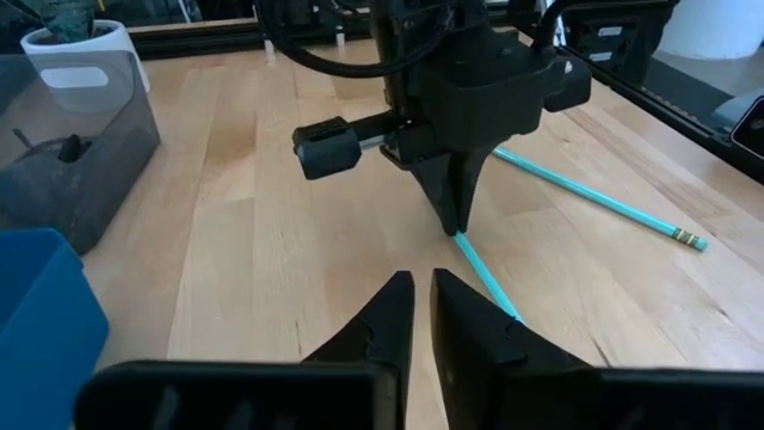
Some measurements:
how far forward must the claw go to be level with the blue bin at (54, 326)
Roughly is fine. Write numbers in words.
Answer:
fifty-six millimetres
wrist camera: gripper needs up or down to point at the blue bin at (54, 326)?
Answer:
down
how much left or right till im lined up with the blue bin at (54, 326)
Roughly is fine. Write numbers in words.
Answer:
one hundred sixty-seven millimetres left
